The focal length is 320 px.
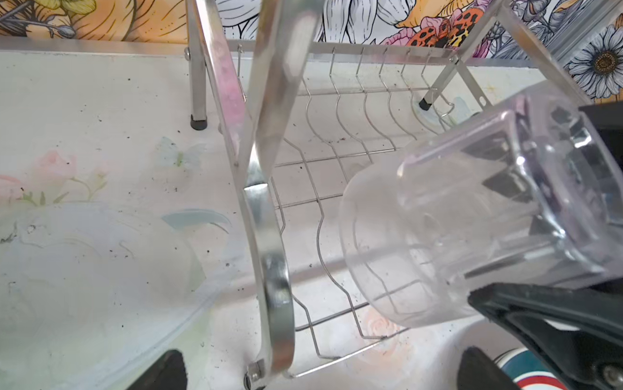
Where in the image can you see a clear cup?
[448, 217]

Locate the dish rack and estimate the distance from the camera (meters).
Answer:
(270,208), 0.137 meters

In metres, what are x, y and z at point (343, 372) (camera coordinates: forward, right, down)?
(0.259, 0.026, 0.132)

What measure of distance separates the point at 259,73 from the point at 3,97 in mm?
323

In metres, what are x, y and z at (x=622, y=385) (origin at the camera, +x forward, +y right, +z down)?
(0.120, 0.120, 0.069)

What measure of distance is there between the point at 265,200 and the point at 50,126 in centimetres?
26.3

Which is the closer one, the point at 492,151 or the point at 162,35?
the point at 492,151

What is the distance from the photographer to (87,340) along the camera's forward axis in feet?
0.738

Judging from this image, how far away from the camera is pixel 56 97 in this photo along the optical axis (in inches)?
11.95

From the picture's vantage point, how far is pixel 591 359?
12.6cm

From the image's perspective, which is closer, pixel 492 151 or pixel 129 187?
pixel 492 151

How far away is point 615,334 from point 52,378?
29.0 centimetres

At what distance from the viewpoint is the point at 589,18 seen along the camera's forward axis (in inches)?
23.26

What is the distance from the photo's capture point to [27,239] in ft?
0.798

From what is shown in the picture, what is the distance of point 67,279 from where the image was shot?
0.781 feet

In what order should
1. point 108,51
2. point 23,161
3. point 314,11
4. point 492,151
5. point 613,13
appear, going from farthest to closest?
point 613,13 → point 108,51 → point 23,161 → point 492,151 → point 314,11

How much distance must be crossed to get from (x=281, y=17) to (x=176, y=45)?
37.4 cm

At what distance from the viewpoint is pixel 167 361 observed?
8.9 centimetres

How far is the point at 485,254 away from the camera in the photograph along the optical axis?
11.0 cm
